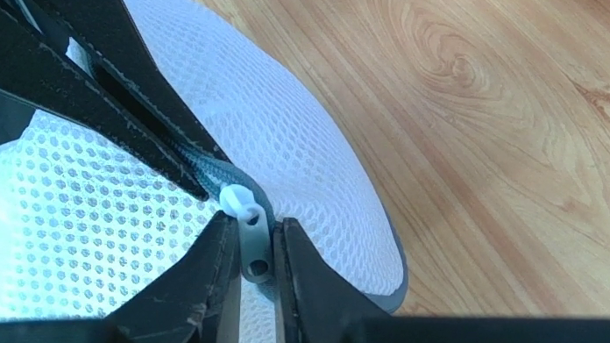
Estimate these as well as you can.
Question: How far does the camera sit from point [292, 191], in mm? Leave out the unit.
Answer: 160

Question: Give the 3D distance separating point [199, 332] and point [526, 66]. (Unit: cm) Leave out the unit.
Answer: 26

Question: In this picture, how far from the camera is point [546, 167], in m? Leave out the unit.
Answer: 0.28

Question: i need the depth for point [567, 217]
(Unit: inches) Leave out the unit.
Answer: 11

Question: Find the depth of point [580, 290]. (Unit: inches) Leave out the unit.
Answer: 10

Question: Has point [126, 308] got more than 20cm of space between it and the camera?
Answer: no

